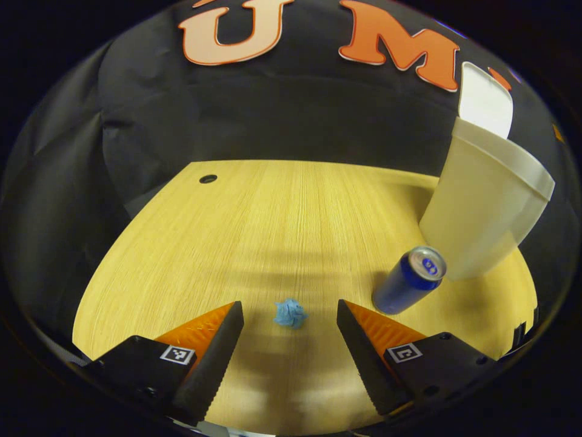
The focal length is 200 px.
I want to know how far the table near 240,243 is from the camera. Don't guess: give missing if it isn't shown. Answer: Roughly 11.9 inches
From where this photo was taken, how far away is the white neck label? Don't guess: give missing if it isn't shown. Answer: missing
